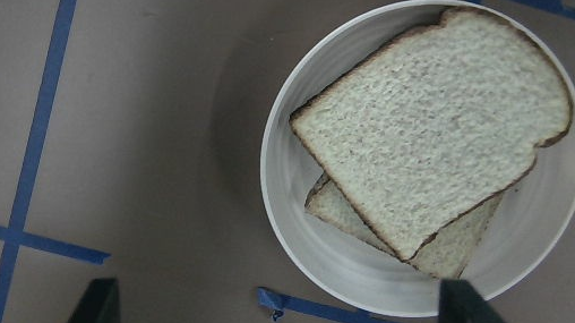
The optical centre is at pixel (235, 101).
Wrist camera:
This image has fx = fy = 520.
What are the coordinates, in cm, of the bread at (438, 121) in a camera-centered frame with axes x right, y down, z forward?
(11.6, 1.2, 30.1)
